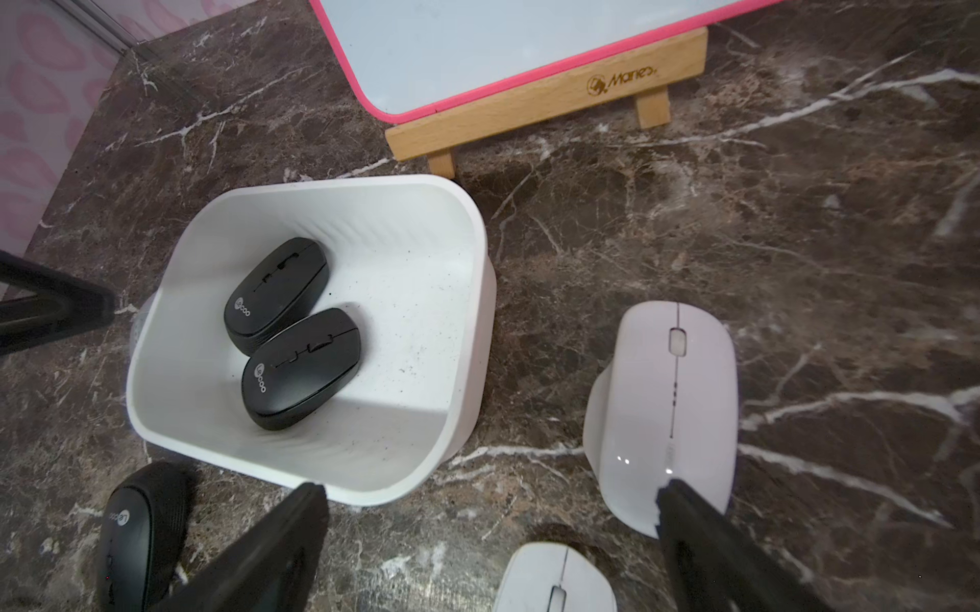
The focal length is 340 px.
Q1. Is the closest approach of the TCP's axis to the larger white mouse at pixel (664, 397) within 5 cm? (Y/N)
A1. N

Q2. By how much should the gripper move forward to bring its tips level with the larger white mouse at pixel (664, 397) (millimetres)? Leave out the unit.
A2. 66

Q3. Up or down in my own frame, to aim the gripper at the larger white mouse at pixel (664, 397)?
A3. down

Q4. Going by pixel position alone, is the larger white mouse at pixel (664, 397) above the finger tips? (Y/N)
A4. Y

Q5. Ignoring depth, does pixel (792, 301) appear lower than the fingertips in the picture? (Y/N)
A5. N

